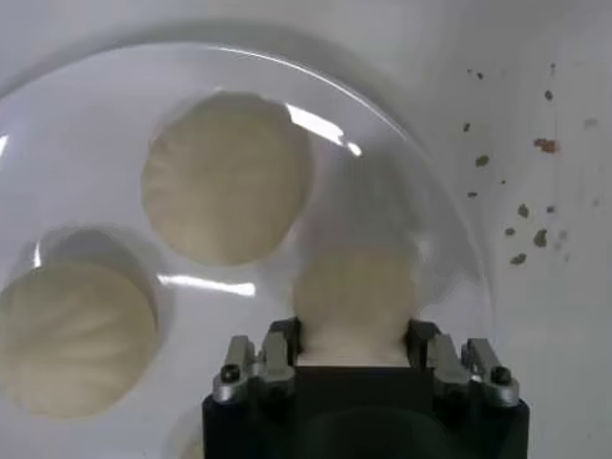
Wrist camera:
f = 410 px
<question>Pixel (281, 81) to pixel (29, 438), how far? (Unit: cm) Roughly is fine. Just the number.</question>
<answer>24</answer>
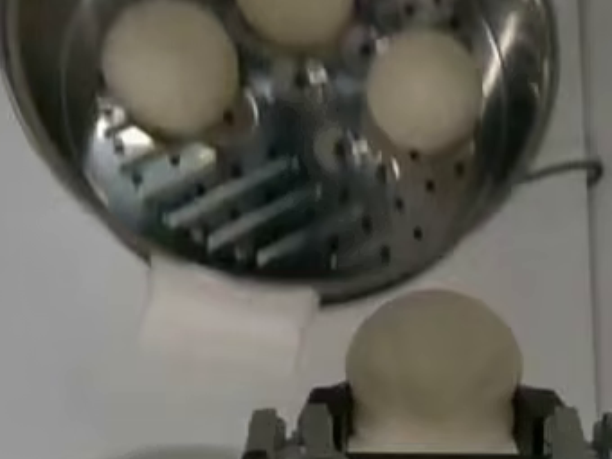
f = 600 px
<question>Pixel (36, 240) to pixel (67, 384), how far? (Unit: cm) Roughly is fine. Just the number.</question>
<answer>11</answer>
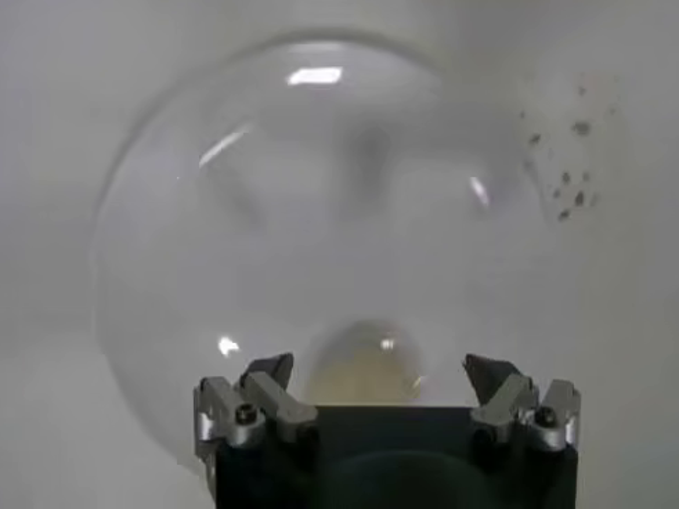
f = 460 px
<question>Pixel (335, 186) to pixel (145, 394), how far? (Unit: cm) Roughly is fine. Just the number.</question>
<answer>20</answer>
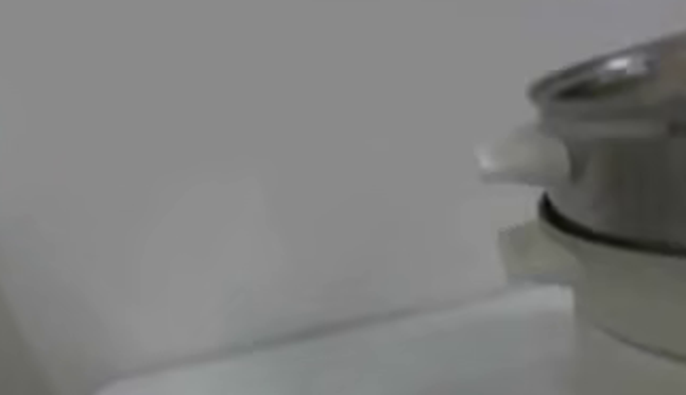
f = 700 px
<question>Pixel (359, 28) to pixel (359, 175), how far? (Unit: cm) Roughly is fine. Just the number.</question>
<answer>14</answer>
